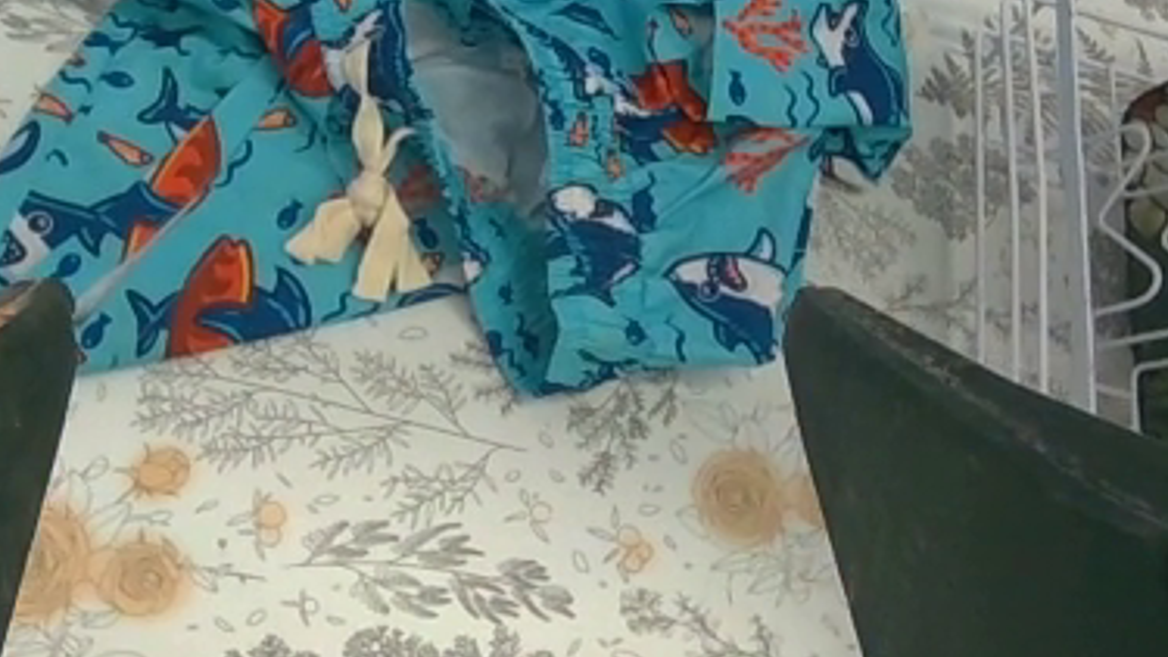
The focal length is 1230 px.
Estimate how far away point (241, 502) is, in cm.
46.7
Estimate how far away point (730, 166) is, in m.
0.51
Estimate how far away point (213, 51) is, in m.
0.53
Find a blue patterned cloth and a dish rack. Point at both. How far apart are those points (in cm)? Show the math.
Blue patterned cloth: pixel (627, 51), depth ≈ 55.2 cm
Dish rack: pixel (1029, 300), depth ≈ 56.7 cm
Difference in the image plane ≈ 22.2 cm
Depth difference = 56.7 - 55.2 = 1.5 cm
Distance = √(difference in the image plane² + depth difference²) = √(22.2² + 1.5²) = 22.3 cm
